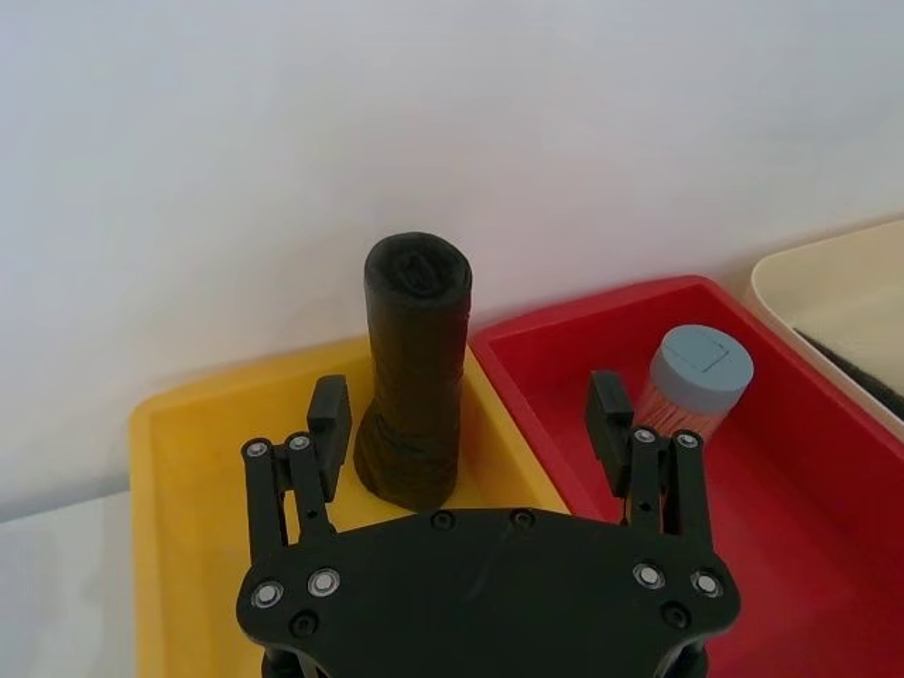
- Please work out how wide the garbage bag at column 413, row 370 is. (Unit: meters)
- 0.039 metres or so.
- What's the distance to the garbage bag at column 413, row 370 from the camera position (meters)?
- It's about 0.231 metres away.
